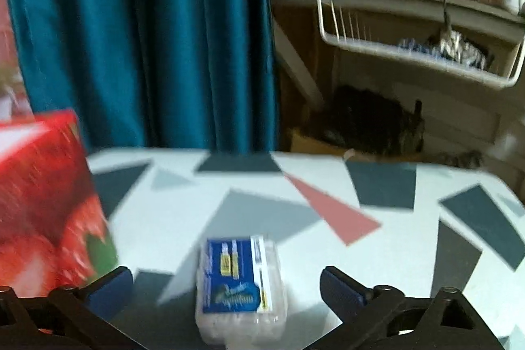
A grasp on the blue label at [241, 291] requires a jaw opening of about 3 centimeters.
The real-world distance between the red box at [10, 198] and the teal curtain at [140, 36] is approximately 36 centimeters.
